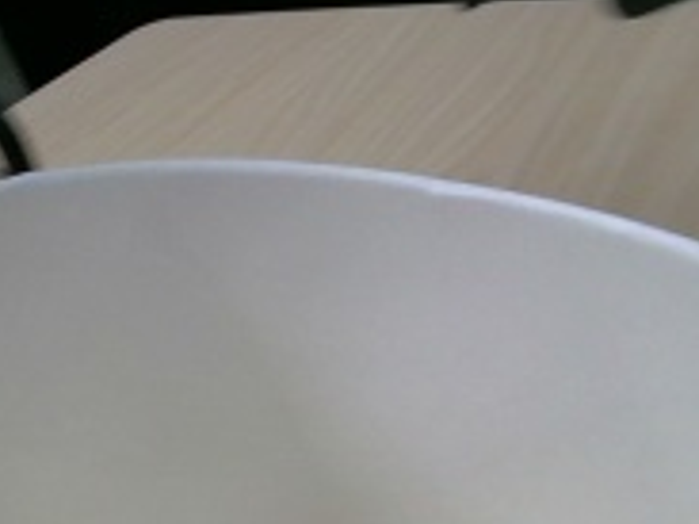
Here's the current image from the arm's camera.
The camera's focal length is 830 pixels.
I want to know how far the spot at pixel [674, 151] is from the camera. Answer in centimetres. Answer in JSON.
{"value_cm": 33.4}
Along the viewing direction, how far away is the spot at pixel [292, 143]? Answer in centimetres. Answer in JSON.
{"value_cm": 40.8}
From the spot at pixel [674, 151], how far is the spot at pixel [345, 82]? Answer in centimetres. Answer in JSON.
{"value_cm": 18.4}
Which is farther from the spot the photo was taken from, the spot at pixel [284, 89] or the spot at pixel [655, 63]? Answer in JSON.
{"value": "spot at pixel [284, 89]"}
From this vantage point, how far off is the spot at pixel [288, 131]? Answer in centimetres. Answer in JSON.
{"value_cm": 42.1}
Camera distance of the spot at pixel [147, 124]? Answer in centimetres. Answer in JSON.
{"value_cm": 47.2}
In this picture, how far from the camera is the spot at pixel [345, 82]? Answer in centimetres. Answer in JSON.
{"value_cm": 45.8}
